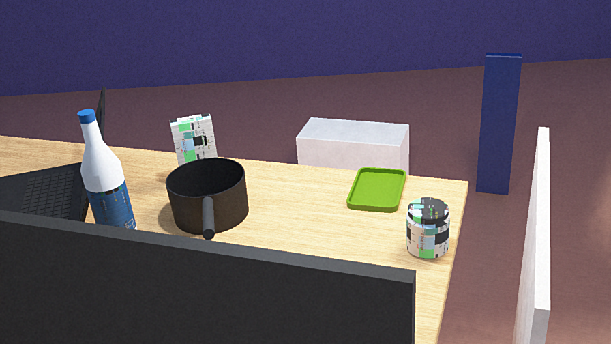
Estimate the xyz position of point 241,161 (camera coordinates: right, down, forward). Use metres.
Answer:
(-0.164, -0.027, 1.573)

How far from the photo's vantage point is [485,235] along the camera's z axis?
233.2 centimetres

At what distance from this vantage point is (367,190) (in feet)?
4.590

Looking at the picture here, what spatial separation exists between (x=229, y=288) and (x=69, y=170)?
3.450 ft

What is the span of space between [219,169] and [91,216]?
30.9cm

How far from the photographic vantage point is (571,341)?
184.7 centimetres

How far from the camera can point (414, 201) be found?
1.179 m

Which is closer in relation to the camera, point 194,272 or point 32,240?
point 194,272

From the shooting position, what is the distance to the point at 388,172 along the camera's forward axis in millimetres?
1457

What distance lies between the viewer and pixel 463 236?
92.06 inches

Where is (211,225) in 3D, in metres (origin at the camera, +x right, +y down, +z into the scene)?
(-0.169, 0.096, 1.114)

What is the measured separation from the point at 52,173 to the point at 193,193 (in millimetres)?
412

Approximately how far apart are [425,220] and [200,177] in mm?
543

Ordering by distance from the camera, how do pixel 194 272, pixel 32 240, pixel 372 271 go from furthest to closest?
pixel 32 240, pixel 194 272, pixel 372 271

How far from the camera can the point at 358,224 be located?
129.1cm

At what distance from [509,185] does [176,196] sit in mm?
1767

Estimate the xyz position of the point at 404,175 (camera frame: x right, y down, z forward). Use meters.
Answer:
(0.228, 0.009, 1.422)

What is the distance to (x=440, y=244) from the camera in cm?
115.5

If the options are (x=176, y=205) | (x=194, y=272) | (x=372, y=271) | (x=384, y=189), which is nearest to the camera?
(x=372, y=271)

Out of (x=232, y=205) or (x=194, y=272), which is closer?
(x=194, y=272)

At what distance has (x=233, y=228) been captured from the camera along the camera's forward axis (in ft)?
4.311

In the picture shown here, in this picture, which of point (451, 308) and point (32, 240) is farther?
point (451, 308)

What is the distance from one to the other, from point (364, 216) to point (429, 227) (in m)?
0.208
